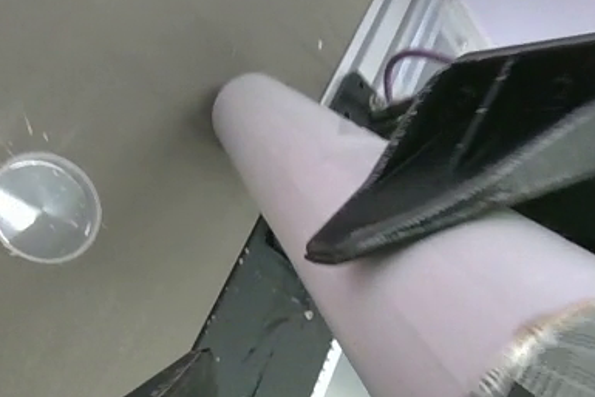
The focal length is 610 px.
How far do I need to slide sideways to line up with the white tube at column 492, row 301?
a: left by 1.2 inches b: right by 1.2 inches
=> b
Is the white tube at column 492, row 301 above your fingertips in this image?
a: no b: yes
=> b
